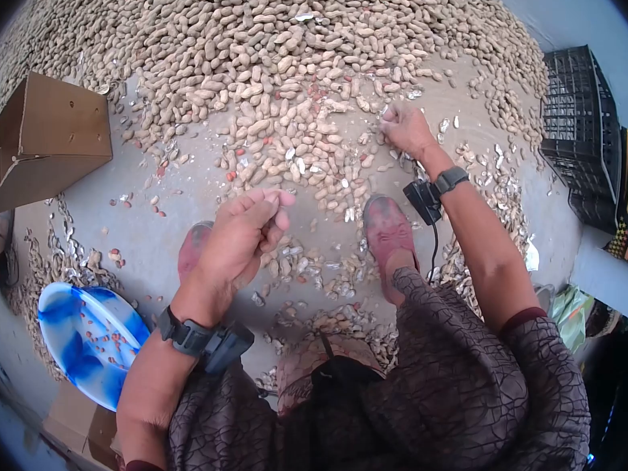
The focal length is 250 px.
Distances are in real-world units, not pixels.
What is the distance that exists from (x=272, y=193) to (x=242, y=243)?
6.9cm

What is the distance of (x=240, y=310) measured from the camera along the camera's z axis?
0.475m

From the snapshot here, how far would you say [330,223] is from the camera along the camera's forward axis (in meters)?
0.471

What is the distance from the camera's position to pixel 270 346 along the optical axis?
1.680ft

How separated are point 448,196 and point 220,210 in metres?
0.289

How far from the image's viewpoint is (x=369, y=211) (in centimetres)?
44.5

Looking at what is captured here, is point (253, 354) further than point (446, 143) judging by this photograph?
Yes

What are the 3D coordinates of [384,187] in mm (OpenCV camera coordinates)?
(137, -95, 464)

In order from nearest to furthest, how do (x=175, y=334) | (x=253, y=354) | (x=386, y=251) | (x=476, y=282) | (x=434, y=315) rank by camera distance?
1. (x=175, y=334)
2. (x=434, y=315)
3. (x=476, y=282)
4. (x=386, y=251)
5. (x=253, y=354)

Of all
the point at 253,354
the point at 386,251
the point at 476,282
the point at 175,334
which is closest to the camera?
the point at 175,334

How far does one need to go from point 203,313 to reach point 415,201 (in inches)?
12.59

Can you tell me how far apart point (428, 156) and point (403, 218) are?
162mm

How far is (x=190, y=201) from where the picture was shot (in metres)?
0.414

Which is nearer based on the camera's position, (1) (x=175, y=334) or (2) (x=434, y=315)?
(1) (x=175, y=334)

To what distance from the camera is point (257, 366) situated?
1.715ft

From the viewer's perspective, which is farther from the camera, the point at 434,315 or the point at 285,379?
the point at 285,379

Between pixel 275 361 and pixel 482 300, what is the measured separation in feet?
1.517

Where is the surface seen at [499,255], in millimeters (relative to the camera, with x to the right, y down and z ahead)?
(230, 25, 242)

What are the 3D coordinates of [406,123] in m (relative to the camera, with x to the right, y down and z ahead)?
(0.140, -0.170, 0.330)

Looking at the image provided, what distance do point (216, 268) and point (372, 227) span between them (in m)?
0.304

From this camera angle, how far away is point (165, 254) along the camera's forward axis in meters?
0.429

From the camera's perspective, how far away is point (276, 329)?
0.504m

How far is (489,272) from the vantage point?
0.821 ft
